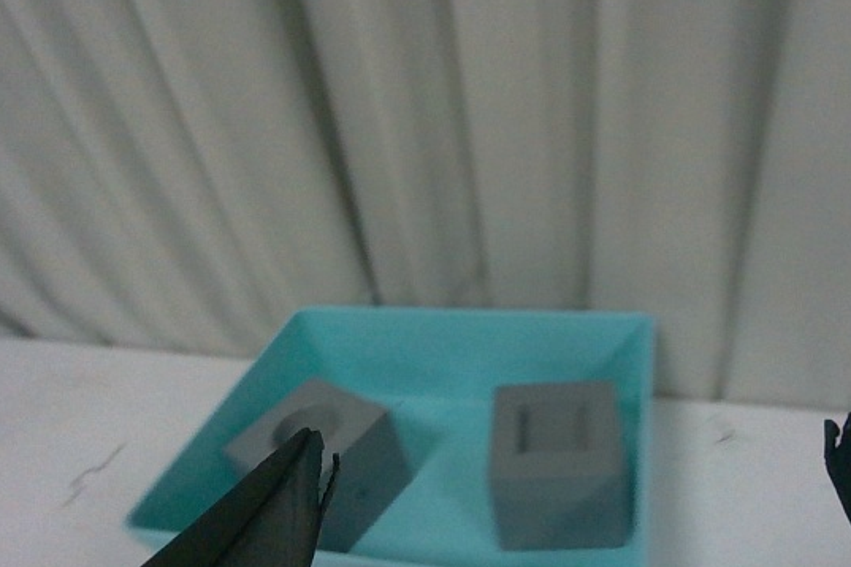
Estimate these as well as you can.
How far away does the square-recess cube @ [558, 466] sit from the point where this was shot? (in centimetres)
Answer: 40.2
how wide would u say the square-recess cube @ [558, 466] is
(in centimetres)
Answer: 8.6
